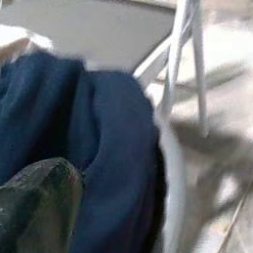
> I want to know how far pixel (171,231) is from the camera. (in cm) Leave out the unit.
20.3
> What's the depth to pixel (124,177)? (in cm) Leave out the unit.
19.5
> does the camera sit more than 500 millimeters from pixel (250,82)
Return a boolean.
true
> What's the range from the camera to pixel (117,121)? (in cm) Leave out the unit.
22.0
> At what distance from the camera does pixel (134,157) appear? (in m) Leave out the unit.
0.206
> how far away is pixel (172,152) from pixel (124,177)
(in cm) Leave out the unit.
6.1
